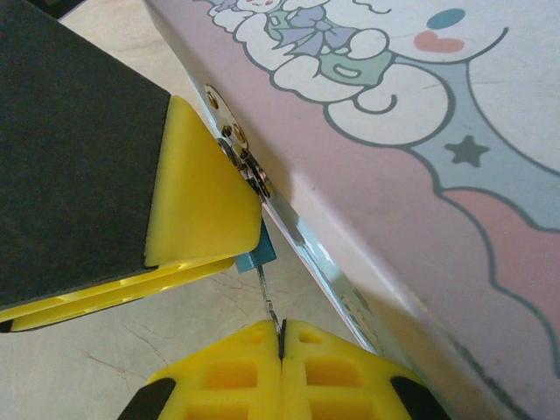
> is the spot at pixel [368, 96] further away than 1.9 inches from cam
Yes
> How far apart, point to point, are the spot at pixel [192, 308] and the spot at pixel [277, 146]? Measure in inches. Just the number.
4.4
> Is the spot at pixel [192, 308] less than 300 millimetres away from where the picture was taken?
Yes
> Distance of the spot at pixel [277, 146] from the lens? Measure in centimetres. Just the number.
6.5
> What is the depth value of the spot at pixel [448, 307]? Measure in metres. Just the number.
0.043
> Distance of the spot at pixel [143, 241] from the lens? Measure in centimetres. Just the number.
6.0
